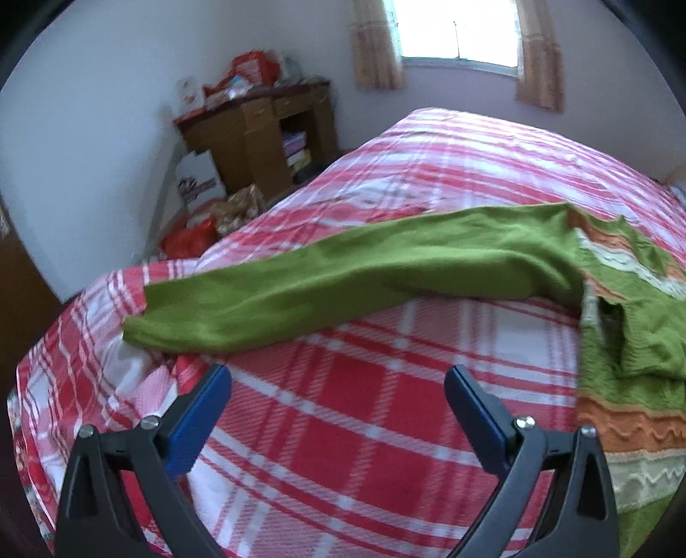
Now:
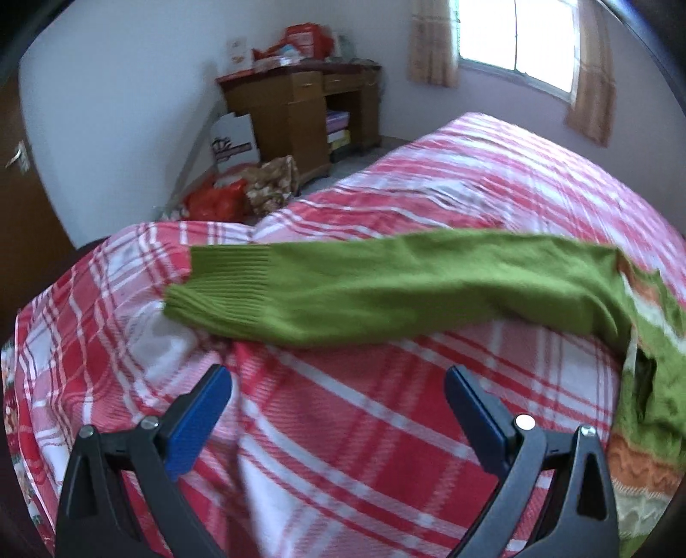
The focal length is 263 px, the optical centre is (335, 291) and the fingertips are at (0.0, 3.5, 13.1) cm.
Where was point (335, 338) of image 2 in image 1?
[249, 340]
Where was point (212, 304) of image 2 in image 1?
[159, 328]
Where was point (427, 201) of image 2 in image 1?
[346, 205]
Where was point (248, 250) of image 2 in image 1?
[187, 281]
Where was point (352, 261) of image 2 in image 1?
[268, 274]
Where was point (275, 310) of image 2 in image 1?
[207, 326]
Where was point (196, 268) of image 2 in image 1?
[150, 302]
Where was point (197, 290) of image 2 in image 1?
[149, 319]
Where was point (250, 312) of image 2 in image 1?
[188, 331]
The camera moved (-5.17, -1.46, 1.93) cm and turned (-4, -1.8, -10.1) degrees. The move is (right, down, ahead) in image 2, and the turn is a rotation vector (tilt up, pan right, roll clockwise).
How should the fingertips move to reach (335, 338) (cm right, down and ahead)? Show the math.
Same point in image 1: (249, 340)
Lens distortion: small
Corrected for the turn = (249, 340) rotated by (4, 1.8, 10.1) degrees = (253, 306)
Disparity in x = 253 - 335 = -82 px
Pixels from centre = 253 - 335 = -82 px
Depth = (focal length · move right - pixels from centre · move ahead) / disparity = (263 · (-5.17) - (-82) · 1.93) / (-82) = (-1359.71 - (-158.26)) / (-82) = -1201.45 / (-82) = 14.7 cm
Right of the camera = (x - centre x) · depth / focal length = (335 - 335) · 14.7 / 263 = 0.0 cm
Down from the camera = (y - centre y) · depth / focal length = (338 - 291) · 14.7 / 263 = 2.6 cm
Offset = (right, down, depth) - fingertips = (0.0, 2.6, 14.7) - (0.0, 3.5, 13.1) = (0.0, -0.9, 1.6) cm
If I closed now, would that point be between the fingertips? no
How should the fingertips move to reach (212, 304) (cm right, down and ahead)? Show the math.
Same point in image 1: (159, 328)
Lens distortion: too large to triangulate
Depth by eye ≈ 14.8 cm
Right of the camera ≈ -7.5 cm
Down from the camera ≈ 0.8 cm
Offset = (right, down, depth) - fingertips = (-7.5, 0.8, 14.8) - (0.0, 3.5, 13.1) = (-7.5, -2.7, 1.7) cm
If I closed now, would that point be between the fingertips? no
